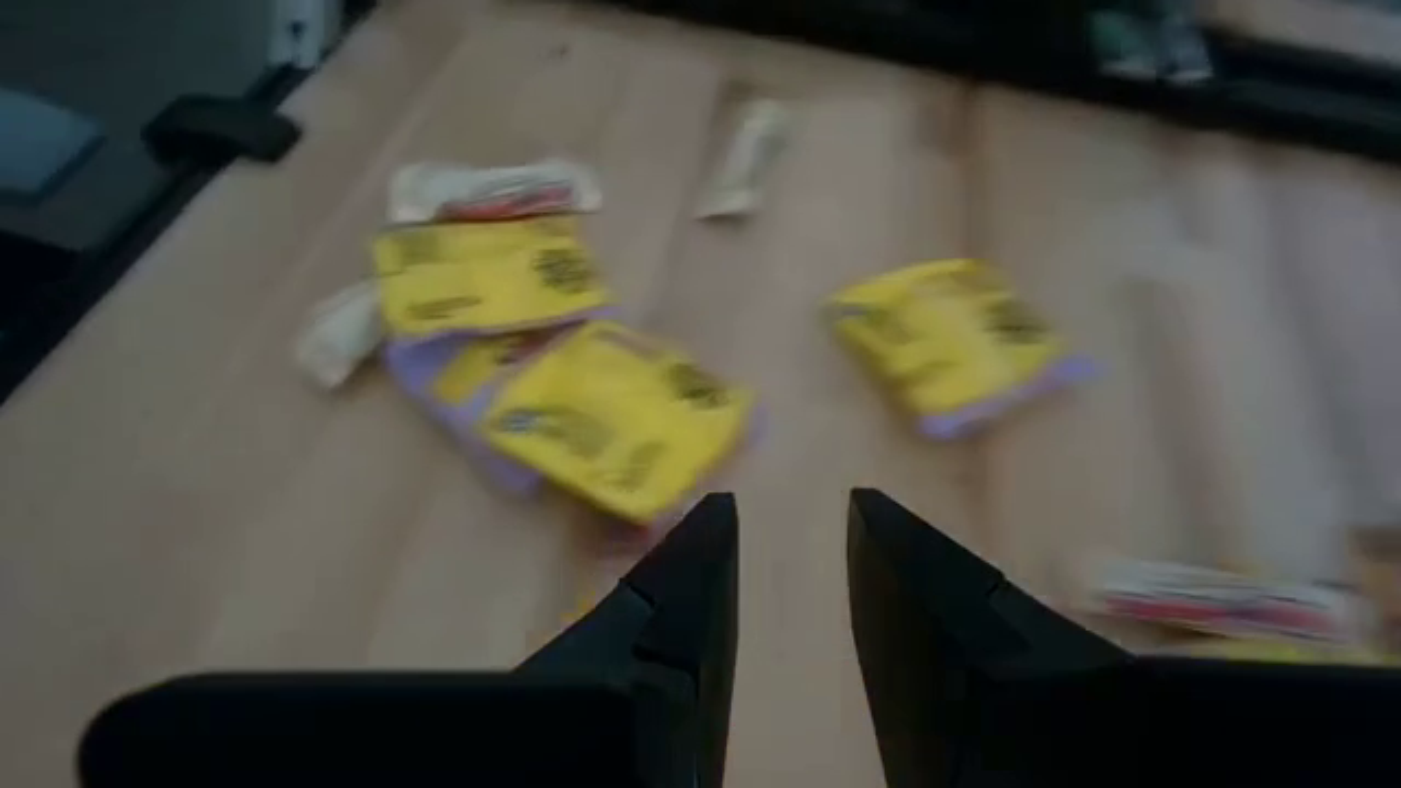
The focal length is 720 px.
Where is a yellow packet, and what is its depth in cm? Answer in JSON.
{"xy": [489, 276], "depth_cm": 26.1}
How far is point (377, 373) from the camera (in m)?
0.255
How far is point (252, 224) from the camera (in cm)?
29.0
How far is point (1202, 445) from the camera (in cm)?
27.1
